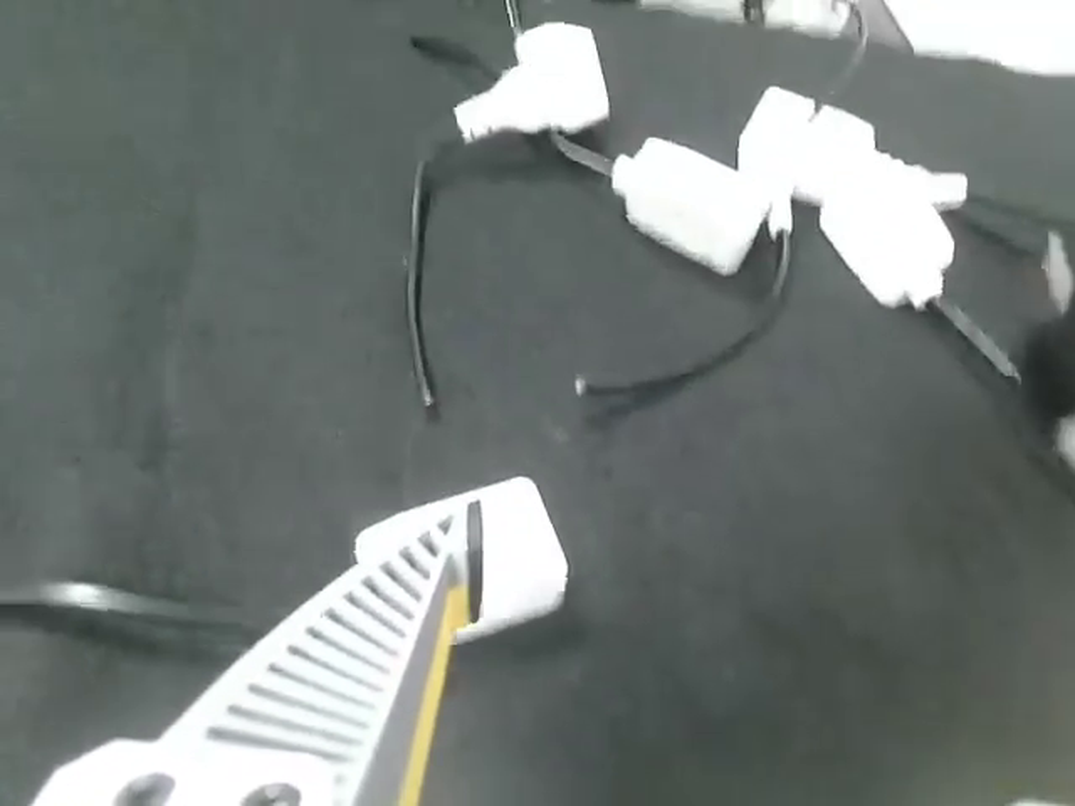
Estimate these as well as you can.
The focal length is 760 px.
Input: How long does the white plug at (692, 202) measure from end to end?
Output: 5.8 cm
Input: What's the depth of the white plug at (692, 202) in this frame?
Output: 27.5 cm
